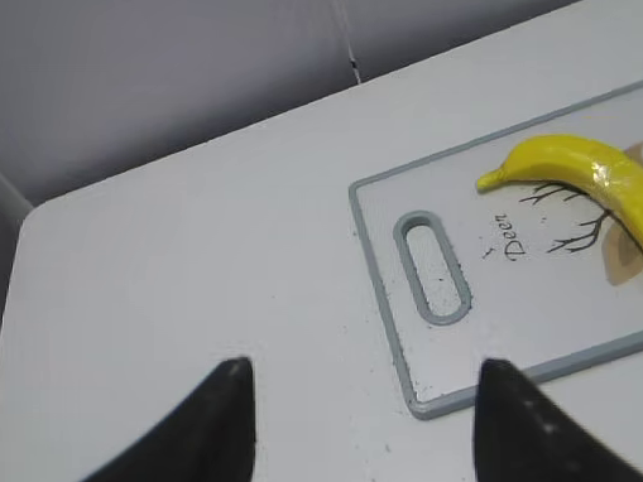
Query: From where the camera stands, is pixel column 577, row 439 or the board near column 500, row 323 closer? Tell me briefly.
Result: pixel column 577, row 439
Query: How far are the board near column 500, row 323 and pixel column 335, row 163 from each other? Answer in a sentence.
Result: They're about 23.3 cm apart.
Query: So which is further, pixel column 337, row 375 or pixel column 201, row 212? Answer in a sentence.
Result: Pixel column 201, row 212 sits farther back.
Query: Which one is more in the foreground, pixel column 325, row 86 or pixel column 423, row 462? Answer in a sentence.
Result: Pixel column 423, row 462 is closer to the camera.
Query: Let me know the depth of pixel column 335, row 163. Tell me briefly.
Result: Maybe 57.8 cm.
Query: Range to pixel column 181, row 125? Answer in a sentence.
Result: The depth is 68.5 cm.
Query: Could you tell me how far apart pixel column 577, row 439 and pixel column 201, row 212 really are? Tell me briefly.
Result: Looks like 53.9 cm.
